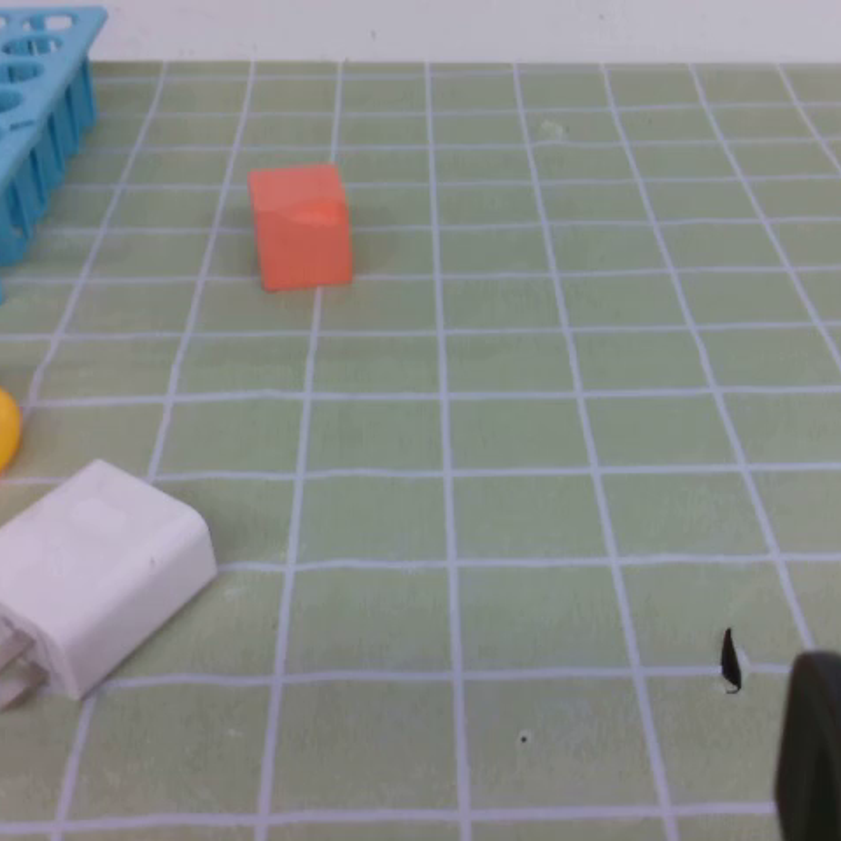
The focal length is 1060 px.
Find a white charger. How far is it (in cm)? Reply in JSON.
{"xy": [83, 577], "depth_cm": 27.8}
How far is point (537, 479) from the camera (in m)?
0.35
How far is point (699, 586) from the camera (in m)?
0.32
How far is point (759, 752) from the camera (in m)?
0.27
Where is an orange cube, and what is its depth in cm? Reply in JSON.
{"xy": [300, 214], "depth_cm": 42.0}
